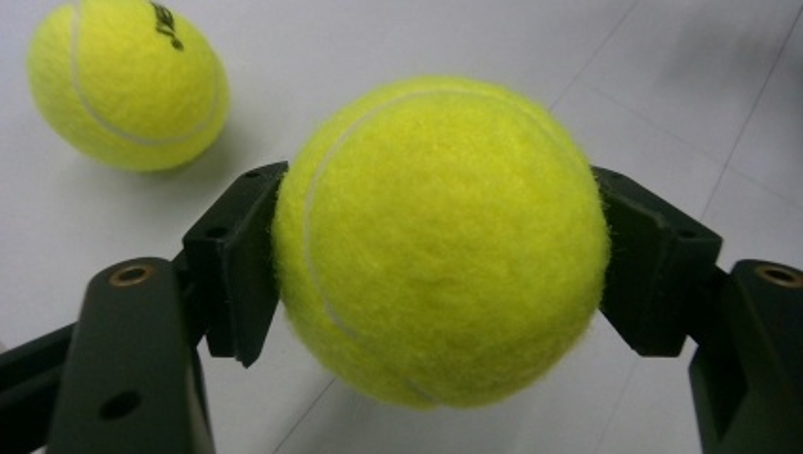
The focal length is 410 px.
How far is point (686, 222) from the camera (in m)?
0.080
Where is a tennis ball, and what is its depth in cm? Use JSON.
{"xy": [438, 229], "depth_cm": 7.1}
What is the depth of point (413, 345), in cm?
7.5
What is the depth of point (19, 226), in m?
0.167
